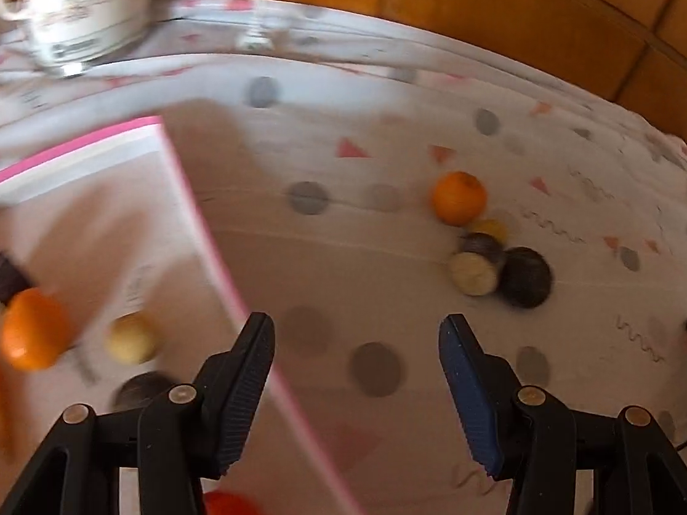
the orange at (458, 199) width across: 3.9 cm
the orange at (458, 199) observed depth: 25.1 cm
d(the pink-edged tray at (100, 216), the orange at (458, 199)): 24.1 cm
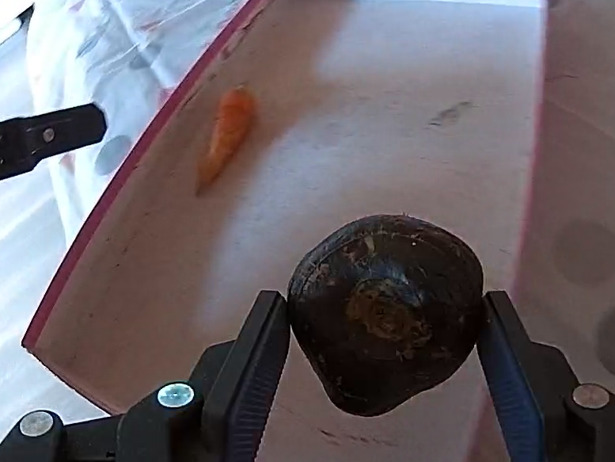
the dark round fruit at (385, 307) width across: 4.7 cm
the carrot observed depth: 24.7 cm
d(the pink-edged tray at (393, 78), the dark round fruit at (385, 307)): 18.3 cm
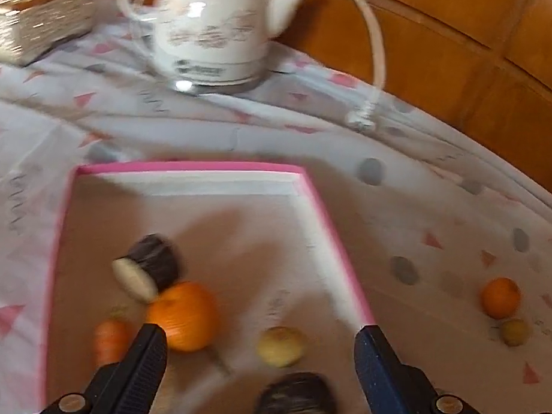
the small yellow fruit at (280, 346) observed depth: 20.3 cm
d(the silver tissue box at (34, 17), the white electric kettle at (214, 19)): 27.0 cm
